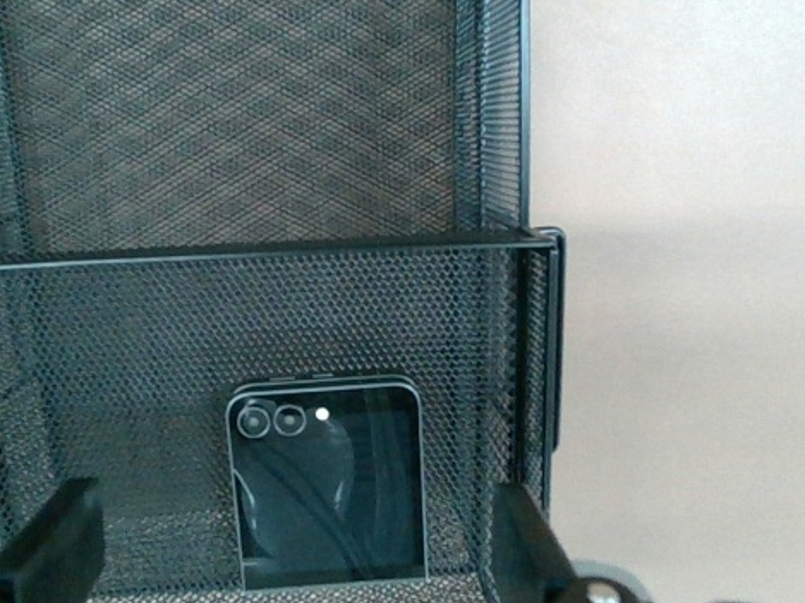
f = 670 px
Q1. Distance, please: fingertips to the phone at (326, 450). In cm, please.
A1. 9

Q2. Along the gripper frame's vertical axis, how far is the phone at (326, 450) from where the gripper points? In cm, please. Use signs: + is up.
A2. -2

